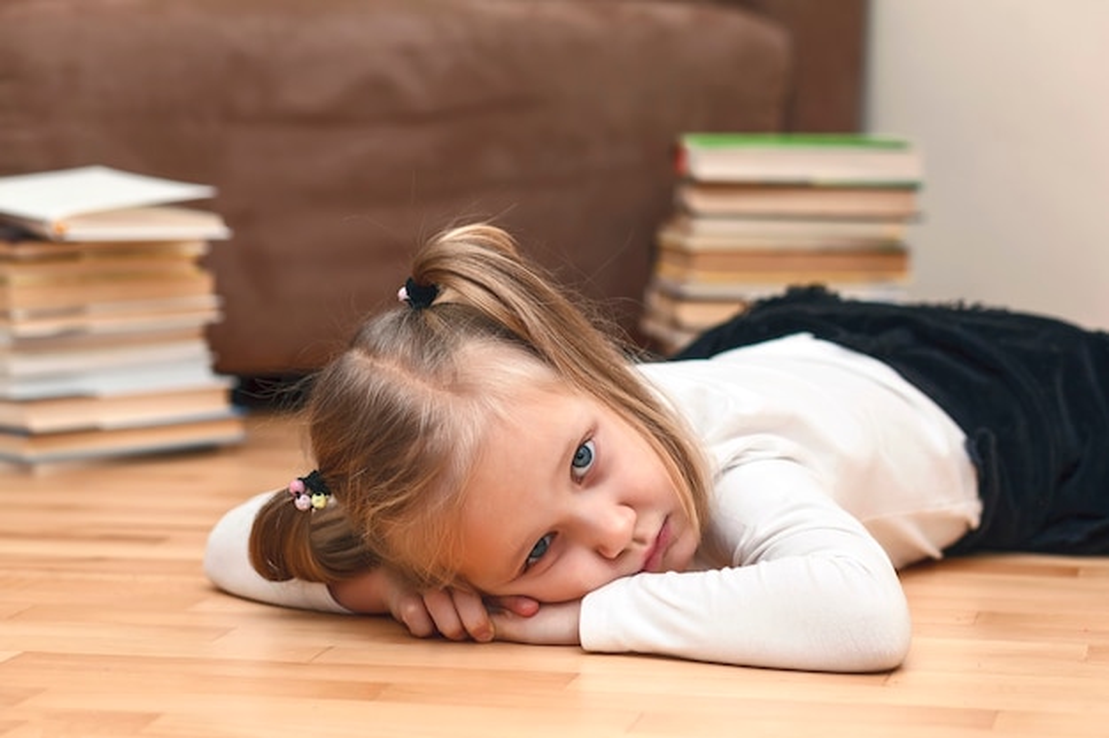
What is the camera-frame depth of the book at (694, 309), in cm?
287.7
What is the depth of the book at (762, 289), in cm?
288.8
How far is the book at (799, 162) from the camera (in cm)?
286.7
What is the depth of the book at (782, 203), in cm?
288.5
